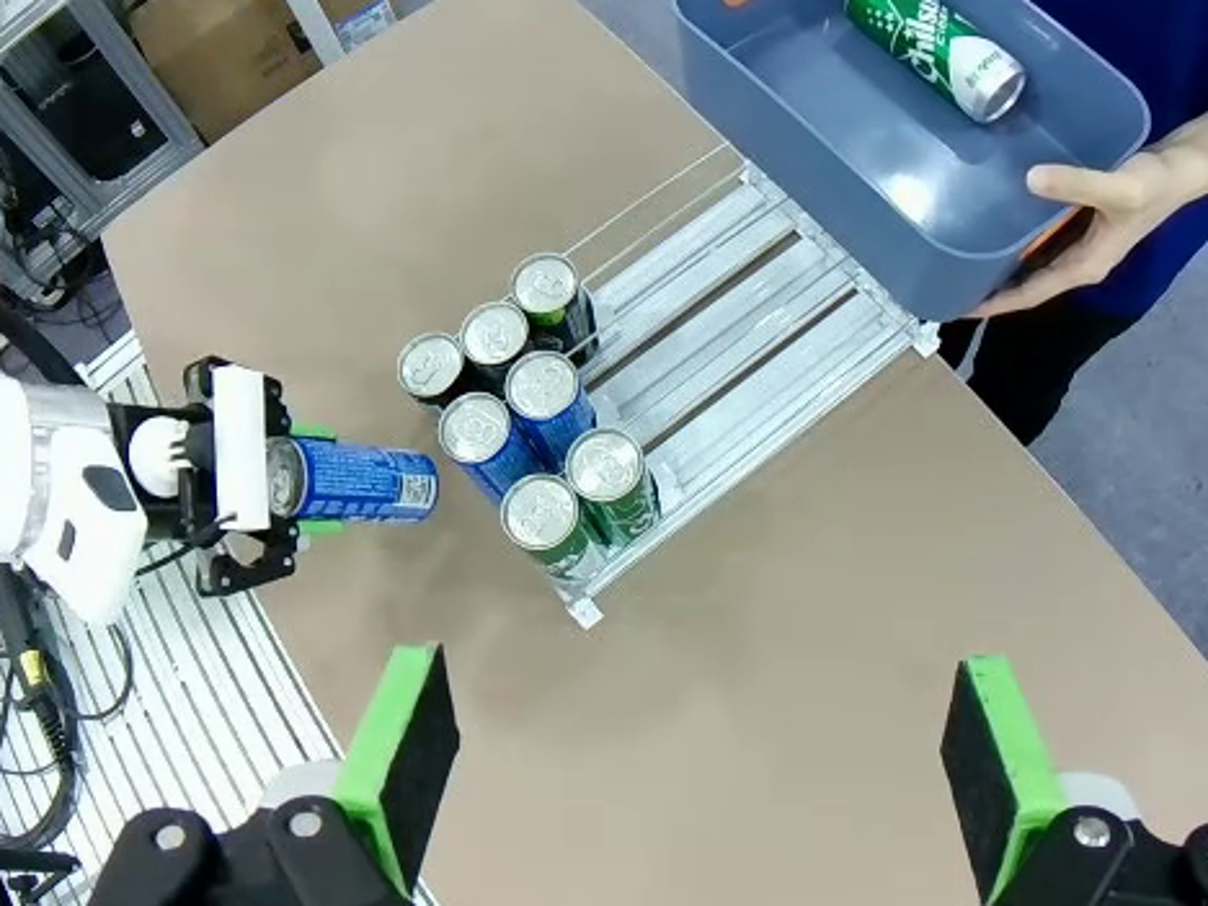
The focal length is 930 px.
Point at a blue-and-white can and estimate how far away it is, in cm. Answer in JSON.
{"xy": [329, 481], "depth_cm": 54.0}
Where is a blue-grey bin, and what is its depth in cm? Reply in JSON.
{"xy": [884, 140], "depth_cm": 62.6}
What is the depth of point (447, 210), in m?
0.87
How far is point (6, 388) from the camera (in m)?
0.36
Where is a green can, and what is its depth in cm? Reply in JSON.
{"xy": [896, 11], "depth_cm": 59.7}
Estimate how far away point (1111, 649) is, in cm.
67.2
